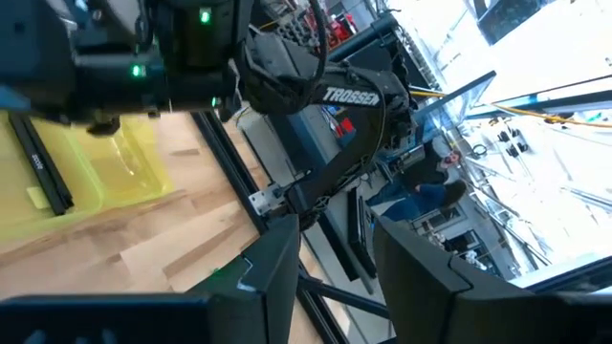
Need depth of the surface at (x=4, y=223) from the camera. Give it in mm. 293 millimetres.
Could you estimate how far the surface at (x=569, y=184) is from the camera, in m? 3.900 metres.
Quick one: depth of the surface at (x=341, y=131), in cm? 126.2 centimetres.
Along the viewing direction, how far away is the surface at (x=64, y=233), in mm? 336 millimetres.
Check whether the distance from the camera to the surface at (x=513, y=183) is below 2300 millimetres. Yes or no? No.
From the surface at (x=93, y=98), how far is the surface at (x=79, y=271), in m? 0.203 metres.
